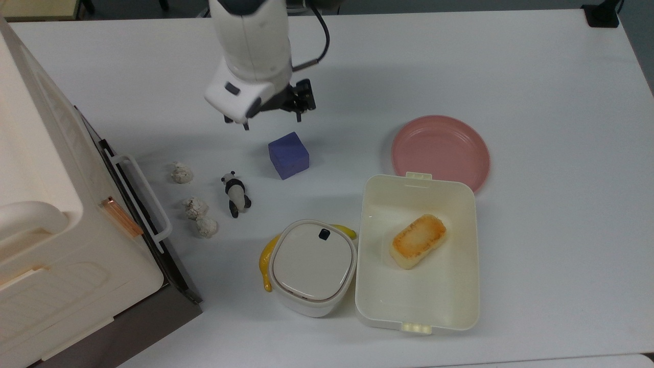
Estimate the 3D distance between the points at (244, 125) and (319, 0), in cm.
28.5
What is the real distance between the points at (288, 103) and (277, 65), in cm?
17.1
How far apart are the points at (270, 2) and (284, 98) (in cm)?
21.1
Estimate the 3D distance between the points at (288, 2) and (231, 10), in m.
0.119
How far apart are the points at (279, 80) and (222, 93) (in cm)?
7.8
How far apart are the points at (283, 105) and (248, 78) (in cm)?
13.8
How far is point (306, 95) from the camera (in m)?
0.715
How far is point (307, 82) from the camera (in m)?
0.719
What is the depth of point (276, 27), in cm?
51.2
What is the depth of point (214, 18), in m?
0.502
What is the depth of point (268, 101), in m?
0.664
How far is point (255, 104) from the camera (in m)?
0.615
